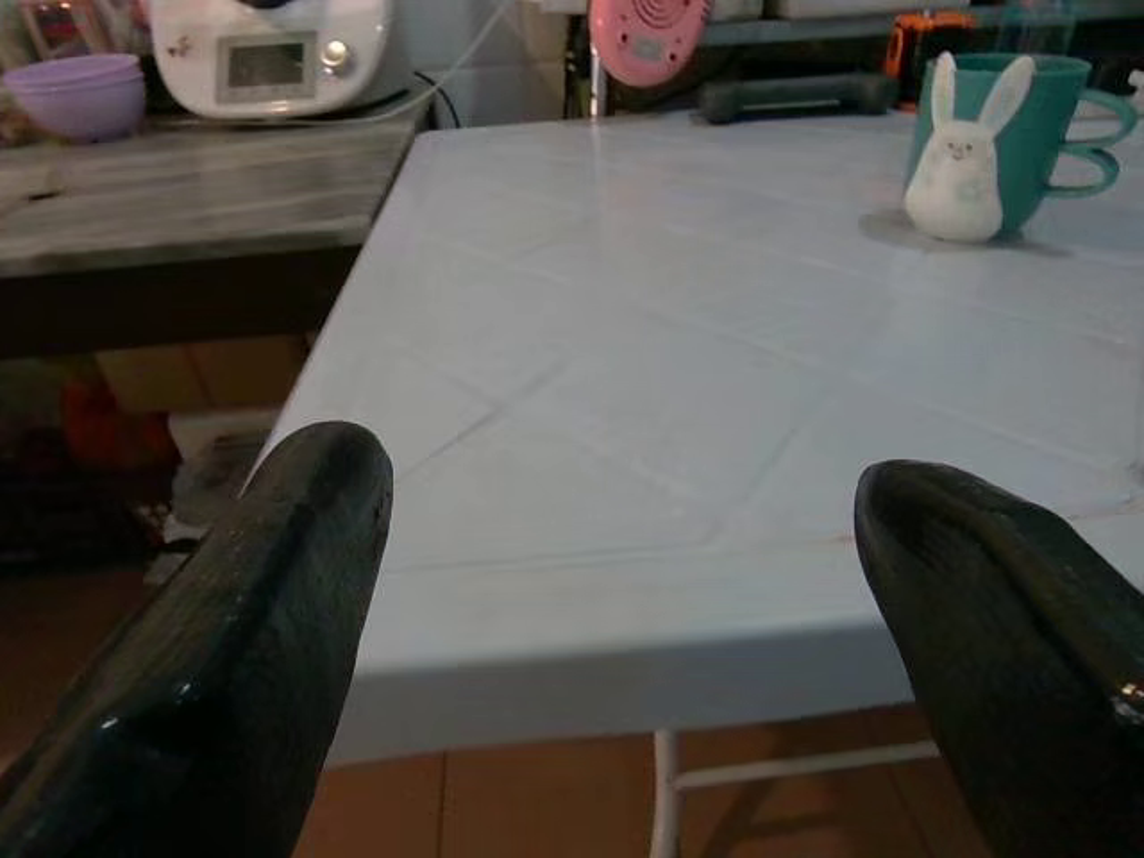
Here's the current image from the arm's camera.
**Set the gripper width for the bowl at [97, 111]: how wide is it?**
Close to 5.9 cm.

**Need depth of the bowl at [97, 111] from the camera.**
It's roughly 83.0 cm from the lens.

